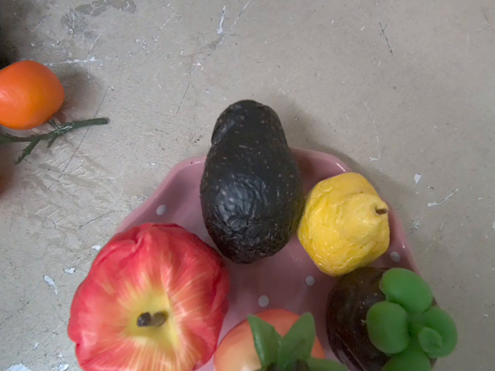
### Suppose the dark avocado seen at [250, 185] stays put and the red apple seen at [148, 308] gets nudged toward it. Seen from the camera, does the red apple slide right or left?
Options: right | left
right

### Which way should the yellow pear-shaped fruit seen at [343, 227] slide to get closer to the centre of the photo, right or left?
Options: right | left
left

### If the photo were rotated 180 degrees, which side of the dark avocado would the red apple be on, left or right?
Options: right | left
right

### If this photo were flipped upside down, would the dark avocado appear above the red apple?
Options: no | yes
no

